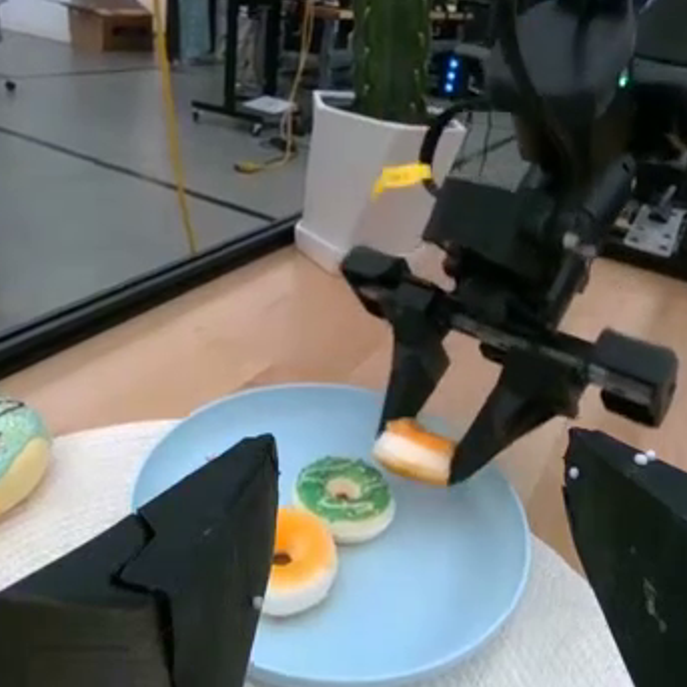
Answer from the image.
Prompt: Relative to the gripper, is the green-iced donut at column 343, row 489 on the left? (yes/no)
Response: Yes

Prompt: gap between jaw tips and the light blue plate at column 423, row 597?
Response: 20.5 cm

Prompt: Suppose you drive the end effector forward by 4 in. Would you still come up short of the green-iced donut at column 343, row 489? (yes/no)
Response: Yes

